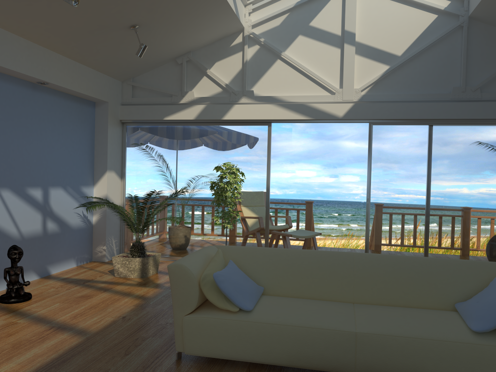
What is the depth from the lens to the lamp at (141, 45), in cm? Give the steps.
Edges: (134, 24), (141, 57)
Actual size parallel to the image plane: about 38.0 cm
Apparent size = sqrt((141 - 134)^2 + (57 - 24)^2) = 34 px
Focal length: about 430 px
Distance from the camera = focal length * actual size / apparent size = 430 * 38.0 / 34 = 480.6 cm
